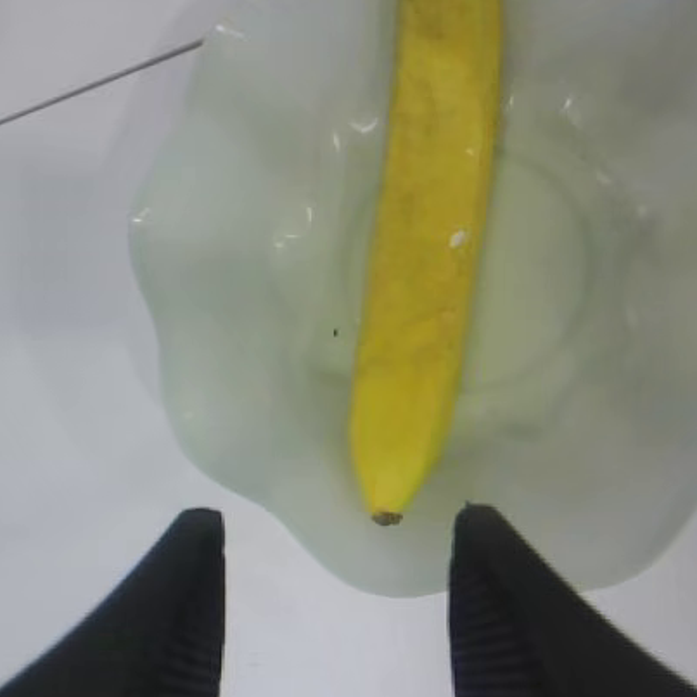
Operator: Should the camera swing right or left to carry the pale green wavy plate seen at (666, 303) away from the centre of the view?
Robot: Left
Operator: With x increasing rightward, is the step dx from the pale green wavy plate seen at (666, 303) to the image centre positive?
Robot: No
